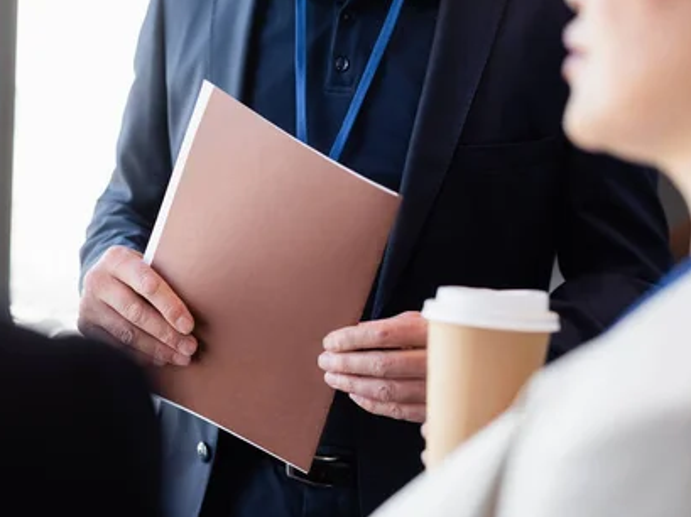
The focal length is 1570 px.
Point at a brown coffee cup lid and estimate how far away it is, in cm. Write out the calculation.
Location: (494, 310)
Edge pixels: (424, 304), (560, 318)
Size in the image = √((560 − 424)² + (318 − 304)²) = 137 px
Actual size ≈ 9.2 cm
Depth = focal length × actual size / size in the image = 1570 × 9.2 / 137 = 105.4 cm
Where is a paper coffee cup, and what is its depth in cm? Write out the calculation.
Location: (480, 359)
Edge pixels: (426, 462), (516, 291)
Size in the image = √((516 − 426)² + (462 − 291)²) = 193 px
Actual size ≈ 13.1 cm
Depth = focal length × actual size / size in the image = 1570 × 13.1 / 193 = 106.6 cm
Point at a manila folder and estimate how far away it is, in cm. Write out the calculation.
Location: (264, 272)
Edge pixels: (261, 117), (267, 451)
Size in the image = √((267 − 261)² + (451 − 117)²) = 334 px
Actual size ≈ 31.1 cm
Depth = focal length × actual size / size in the image = 1570 × 31.1 / 334 = 146.2 cm
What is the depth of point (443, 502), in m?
0.924
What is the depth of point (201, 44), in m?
1.709
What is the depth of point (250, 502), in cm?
161.4
